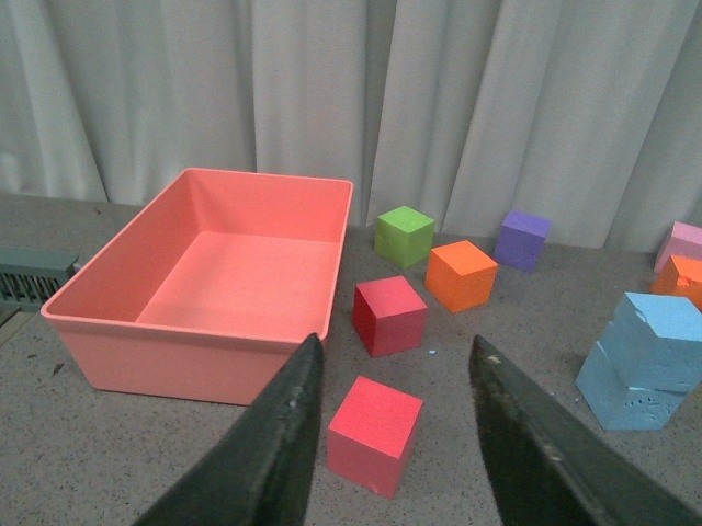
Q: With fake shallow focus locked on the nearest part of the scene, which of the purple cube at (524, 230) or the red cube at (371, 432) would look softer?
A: the purple cube
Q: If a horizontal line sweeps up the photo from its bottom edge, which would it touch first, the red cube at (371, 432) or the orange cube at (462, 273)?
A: the red cube
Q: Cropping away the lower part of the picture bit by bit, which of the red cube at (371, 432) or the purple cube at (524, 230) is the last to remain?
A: the purple cube
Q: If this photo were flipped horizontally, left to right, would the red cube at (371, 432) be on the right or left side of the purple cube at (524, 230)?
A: right
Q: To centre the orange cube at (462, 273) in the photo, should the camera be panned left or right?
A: right
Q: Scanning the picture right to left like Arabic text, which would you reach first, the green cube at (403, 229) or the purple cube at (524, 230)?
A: the purple cube
